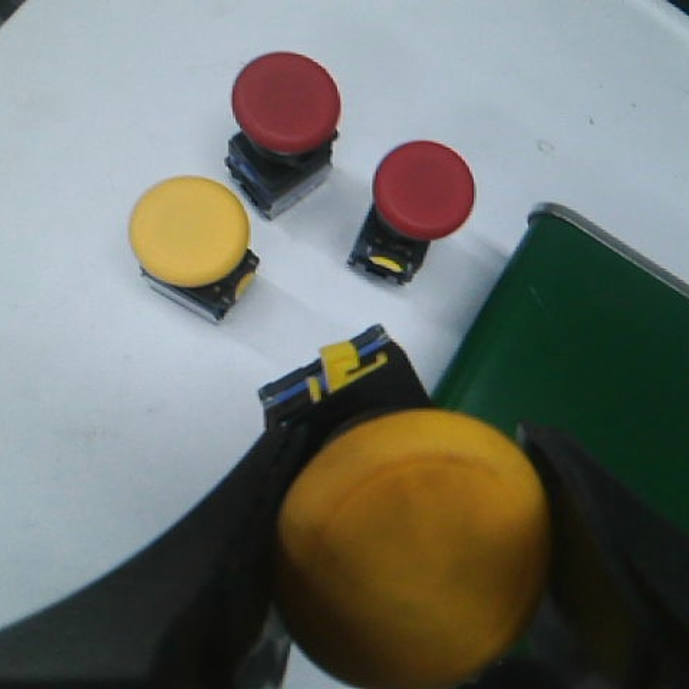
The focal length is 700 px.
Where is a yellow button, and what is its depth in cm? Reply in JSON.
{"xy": [188, 223], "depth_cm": 23.6}
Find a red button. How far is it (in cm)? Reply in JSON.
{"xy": [284, 94], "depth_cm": 25.3}
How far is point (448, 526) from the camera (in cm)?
9.3
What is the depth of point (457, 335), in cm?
32.9
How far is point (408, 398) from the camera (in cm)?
13.3
